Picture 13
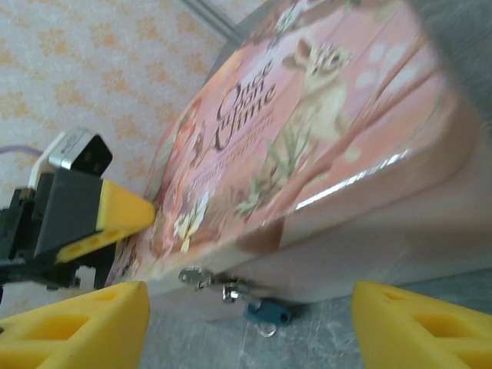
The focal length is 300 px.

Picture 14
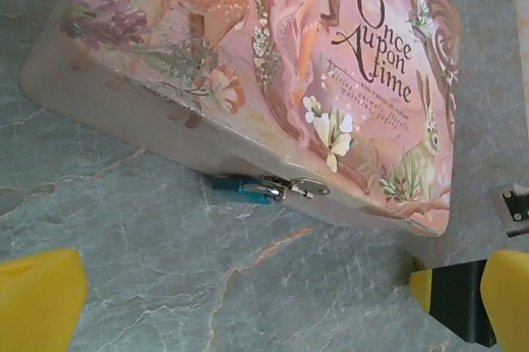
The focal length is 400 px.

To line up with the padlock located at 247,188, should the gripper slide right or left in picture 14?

Left.

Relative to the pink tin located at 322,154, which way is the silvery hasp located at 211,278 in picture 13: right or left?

Left.

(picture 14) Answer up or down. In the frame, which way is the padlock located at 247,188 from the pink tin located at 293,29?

Down.

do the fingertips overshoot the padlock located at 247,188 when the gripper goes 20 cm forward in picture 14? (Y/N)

Y.

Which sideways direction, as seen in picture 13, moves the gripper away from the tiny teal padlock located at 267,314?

Left.

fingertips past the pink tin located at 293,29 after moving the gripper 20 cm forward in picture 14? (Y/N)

Y.

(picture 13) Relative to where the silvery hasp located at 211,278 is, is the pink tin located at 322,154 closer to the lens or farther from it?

Closer.

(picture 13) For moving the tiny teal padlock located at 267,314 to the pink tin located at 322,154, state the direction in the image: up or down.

Up.

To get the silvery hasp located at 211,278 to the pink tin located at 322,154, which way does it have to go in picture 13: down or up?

Up.

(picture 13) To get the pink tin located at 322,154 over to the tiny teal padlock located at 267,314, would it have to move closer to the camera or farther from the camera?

Farther.

